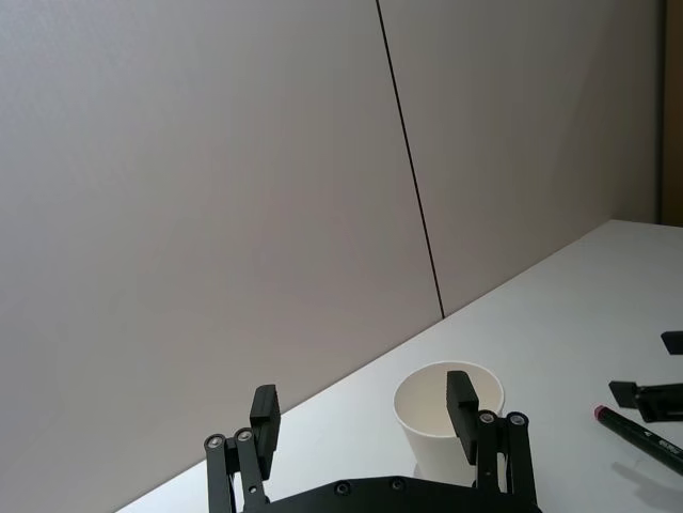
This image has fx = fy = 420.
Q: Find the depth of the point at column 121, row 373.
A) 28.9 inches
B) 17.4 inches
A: B
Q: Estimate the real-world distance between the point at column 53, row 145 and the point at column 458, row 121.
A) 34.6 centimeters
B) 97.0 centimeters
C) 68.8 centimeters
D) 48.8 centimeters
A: D
